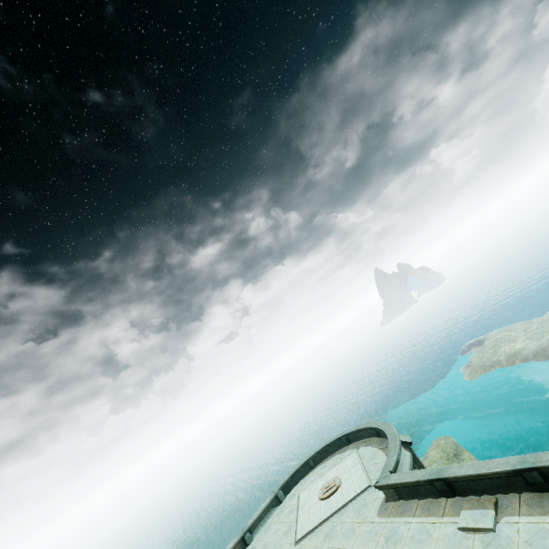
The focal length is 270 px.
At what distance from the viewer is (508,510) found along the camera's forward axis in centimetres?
985

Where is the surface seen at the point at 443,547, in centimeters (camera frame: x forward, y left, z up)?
(1019, -629, -1014)

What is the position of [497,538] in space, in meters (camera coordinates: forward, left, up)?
(9.27, -7.52, -8.91)

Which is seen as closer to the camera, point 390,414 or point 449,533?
point 449,533

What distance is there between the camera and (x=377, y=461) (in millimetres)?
18500

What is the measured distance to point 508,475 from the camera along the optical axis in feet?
33.8

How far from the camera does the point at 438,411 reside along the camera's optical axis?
4606 centimetres

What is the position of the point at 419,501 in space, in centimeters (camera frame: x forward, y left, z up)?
(1292, -684, -1068)

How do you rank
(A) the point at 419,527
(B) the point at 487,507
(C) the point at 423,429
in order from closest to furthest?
(B) the point at 487,507 < (A) the point at 419,527 < (C) the point at 423,429

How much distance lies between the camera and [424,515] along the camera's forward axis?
12.0 meters

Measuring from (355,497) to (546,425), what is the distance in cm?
2867

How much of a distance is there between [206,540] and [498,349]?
91.2 metres

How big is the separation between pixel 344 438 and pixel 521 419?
24297 millimetres

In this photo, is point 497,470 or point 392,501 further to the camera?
point 392,501

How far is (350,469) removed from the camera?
19.6 metres

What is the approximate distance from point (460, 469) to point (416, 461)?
6564mm

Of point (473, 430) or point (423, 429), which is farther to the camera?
point (423, 429)

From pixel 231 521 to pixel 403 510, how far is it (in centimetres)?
9055

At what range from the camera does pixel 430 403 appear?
48531mm

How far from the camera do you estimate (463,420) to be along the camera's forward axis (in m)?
36.8

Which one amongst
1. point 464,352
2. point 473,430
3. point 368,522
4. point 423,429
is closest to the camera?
point 368,522

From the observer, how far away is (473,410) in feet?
131

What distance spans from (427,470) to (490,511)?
3038 mm
